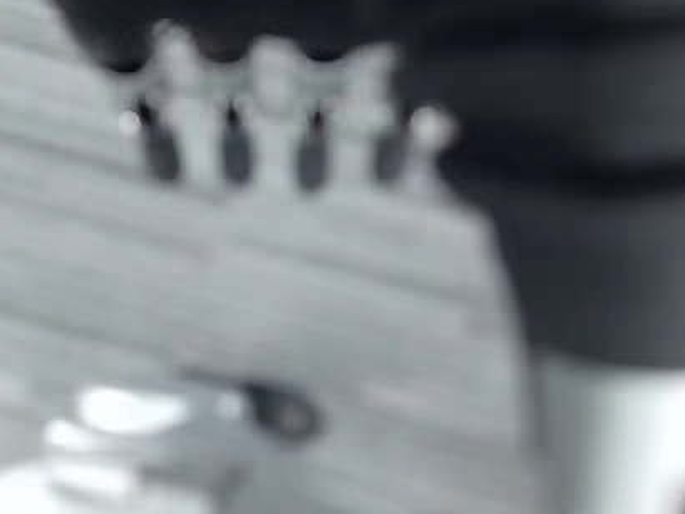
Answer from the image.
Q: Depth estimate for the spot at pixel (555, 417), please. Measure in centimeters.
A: Around 21 centimeters.
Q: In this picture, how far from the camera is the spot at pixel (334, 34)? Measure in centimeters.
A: I'd estimate 8 centimeters.
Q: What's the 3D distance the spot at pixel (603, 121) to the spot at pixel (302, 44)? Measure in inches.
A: Estimated: 2 inches.
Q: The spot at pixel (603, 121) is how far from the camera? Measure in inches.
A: 3 inches from the camera.
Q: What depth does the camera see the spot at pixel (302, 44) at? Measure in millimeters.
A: Roughly 85 millimeters.
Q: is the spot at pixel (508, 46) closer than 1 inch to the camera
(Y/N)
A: N.
